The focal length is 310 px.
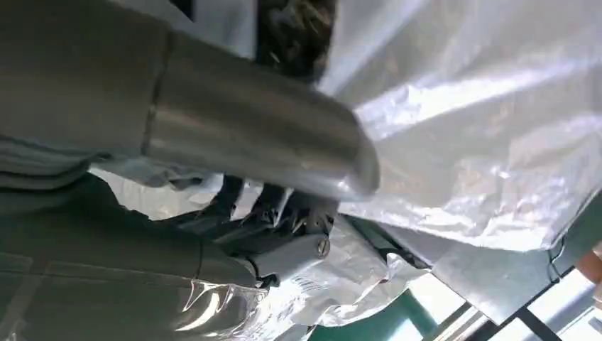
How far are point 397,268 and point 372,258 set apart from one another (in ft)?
0.120

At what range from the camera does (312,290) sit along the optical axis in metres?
0.284

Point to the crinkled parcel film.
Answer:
[483,142]

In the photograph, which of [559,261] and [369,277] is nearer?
[369,277]

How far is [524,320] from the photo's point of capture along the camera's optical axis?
7.386 feet

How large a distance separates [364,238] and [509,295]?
0.399m

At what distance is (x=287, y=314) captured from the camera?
0.973 feet

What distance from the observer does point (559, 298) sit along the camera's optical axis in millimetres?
2345

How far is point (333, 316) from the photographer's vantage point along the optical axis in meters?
0.336

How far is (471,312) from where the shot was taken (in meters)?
0.649

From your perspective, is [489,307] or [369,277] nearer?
[369,277]

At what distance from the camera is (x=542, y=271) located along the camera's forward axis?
0.509 meters

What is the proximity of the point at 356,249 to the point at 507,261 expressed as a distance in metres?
0.313

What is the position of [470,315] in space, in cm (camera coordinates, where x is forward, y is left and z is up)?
(65.5, -36.4, -30.6)

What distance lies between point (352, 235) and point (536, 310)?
9.511 feet

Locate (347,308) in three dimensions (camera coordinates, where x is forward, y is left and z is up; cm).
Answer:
(33.7, -5.1, -15.0)

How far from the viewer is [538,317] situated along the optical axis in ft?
7.316
